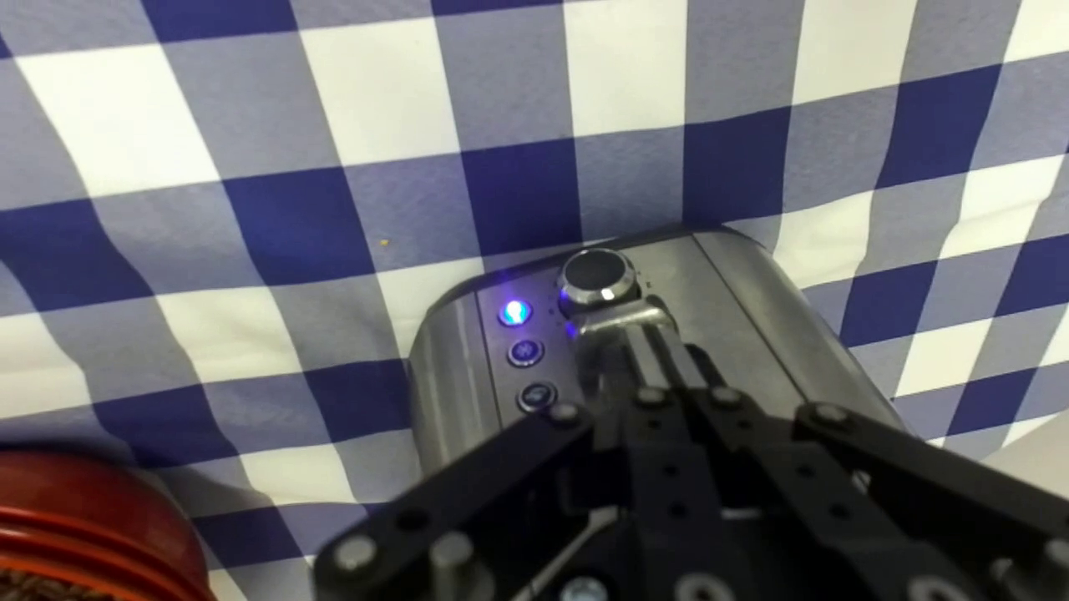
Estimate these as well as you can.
Input: Relative to the camera, where is the round knob? Axes are x forward, y left, z up; units are centimetres.
Output: (19.2, -1.8, 0.7)
Input: Relative to the camera, where is the blue-lit button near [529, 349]? Axes are x forward, y left, z up; units are centimetres.
Output: (19.1, 0.3, -1.4)
